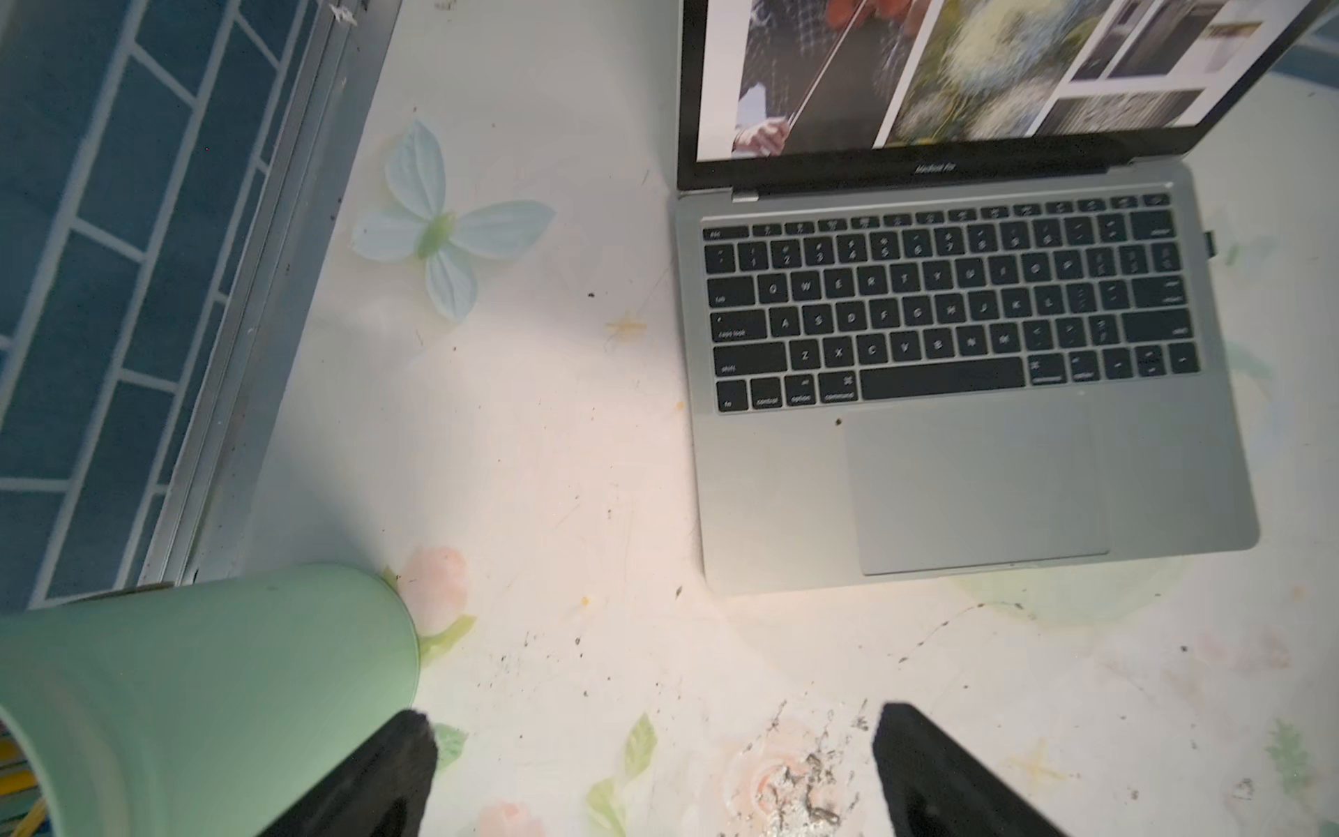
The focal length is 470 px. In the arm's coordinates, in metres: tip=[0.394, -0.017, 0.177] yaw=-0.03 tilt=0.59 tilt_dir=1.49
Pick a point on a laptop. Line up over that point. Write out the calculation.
Laptop: pixel (959, 390)
Going straight down, the gripper lands at: (645, 581)
Gap right in the picture: about 0.180 m
Gap up in the picture: about 0.099 m
Picture right, in the arm's axes = (cos(yaw), sin(yaw)) = (cos(-0.03), sin(-0.03)) = (1.000, -0.030)
Picture up, in the arm's axes = (-sin(yaw), cos(yaw)) = (0.030, 1.000)
Move = gap right * picture right + gap up * picture up = 0.180 * (1.000, -0.030) + 0.099 * (0.030, 1.000) = (0.183, 0.094) m
Goal = tip + move = (0.394, -0.017) + (0.183, 0.094) = (0.577, 0.077) m
Distance to move = sqrt(0.183^2 + 0.094^2) = 0.206 m
Lined up before the move (within 0.02 m)? 0.206 >= 0.02, so no
